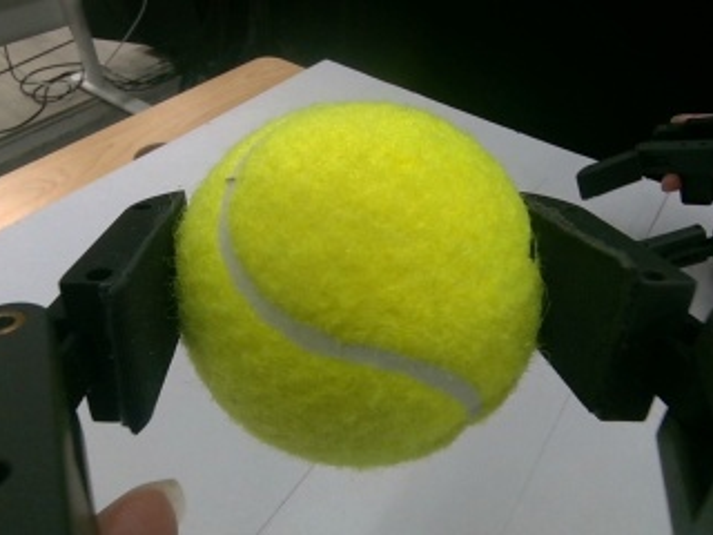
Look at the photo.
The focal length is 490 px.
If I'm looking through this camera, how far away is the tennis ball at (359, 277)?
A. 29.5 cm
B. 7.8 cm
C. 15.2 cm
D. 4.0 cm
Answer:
B
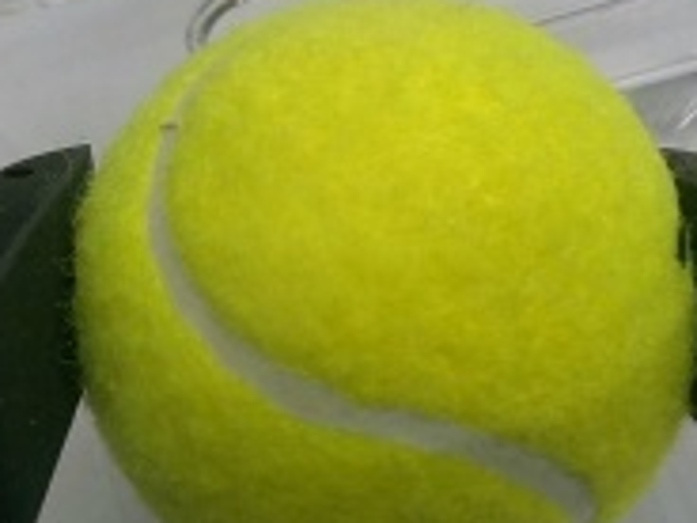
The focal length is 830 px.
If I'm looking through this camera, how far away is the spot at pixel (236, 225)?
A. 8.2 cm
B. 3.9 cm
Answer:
A
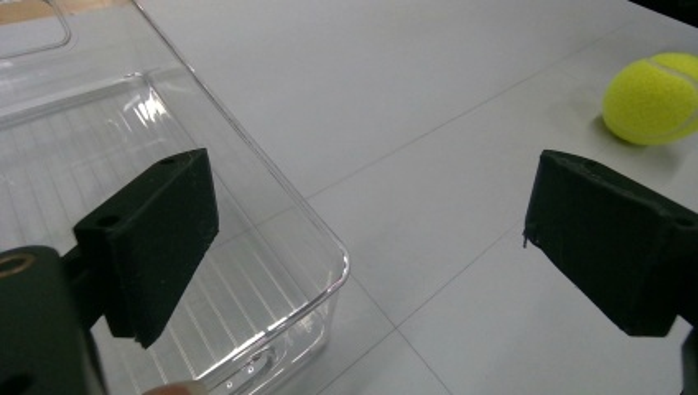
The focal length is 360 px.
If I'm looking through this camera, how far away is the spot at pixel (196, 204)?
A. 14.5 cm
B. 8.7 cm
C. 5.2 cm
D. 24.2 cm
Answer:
B
